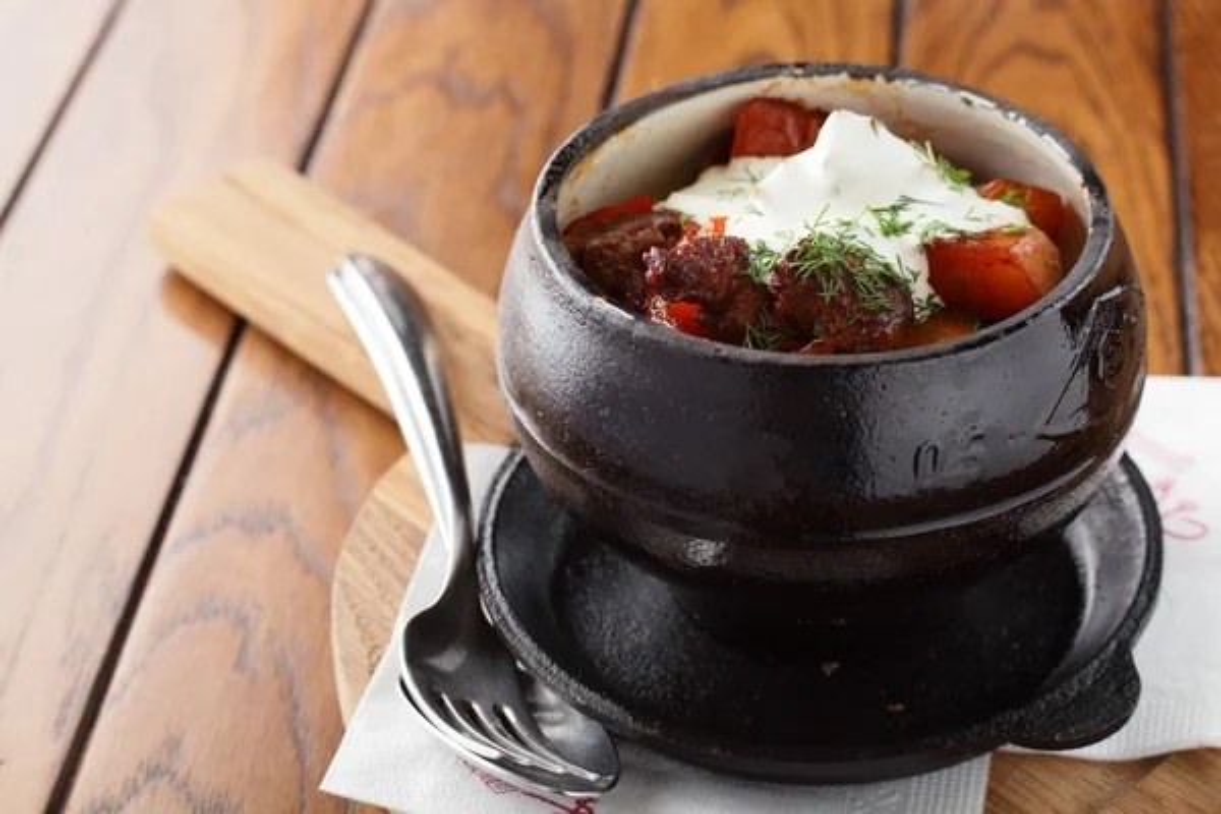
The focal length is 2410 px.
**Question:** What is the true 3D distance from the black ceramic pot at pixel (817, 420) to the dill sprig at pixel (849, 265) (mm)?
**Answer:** ~39 millimetres

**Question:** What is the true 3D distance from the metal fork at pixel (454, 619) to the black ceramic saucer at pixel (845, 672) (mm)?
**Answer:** ~88 millimetres

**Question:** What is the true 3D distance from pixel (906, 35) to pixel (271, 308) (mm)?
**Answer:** ~238 millimetres

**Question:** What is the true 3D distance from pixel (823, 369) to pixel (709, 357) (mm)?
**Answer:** ~23 millimetres

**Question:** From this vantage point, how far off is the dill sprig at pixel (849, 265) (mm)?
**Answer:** ~497 millimetres

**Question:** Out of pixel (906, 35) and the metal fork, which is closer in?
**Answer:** The metal fork

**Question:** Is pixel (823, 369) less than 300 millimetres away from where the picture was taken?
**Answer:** No

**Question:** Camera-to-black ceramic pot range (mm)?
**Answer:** ~476 millimetres

